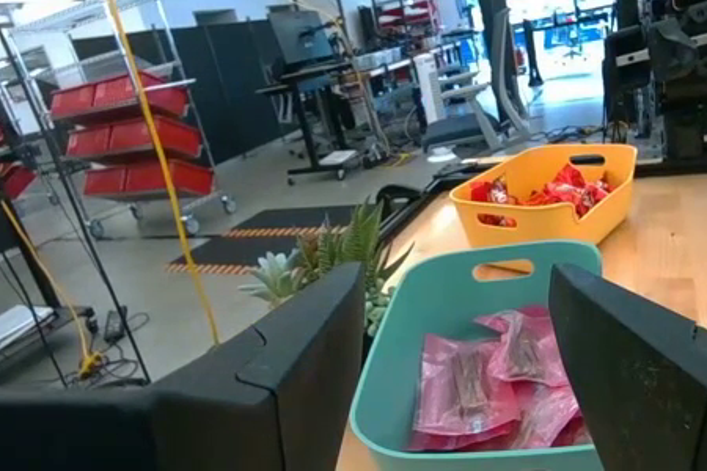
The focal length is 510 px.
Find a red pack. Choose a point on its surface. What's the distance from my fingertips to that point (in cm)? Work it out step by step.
Where the fingertips would meet: at (469, 282), depth ≈ 11.0 cm
Red pack: at (468, 405), depth ≈ 30.8 cm
Ahead = object depth - fingertip depth = 30.8 - 11.0 = 19.8 cm
Right of the fingertips ≈ 1.8 cm
Down from the fingertips ≈ 11.0 cm
Total distance = √(ahead² + right² + down²) = √(19.8² + 1.8² + 11.0²) = 22.7 cm
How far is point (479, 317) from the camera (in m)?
0.398
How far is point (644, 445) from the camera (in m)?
0.071
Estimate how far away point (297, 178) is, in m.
4.573
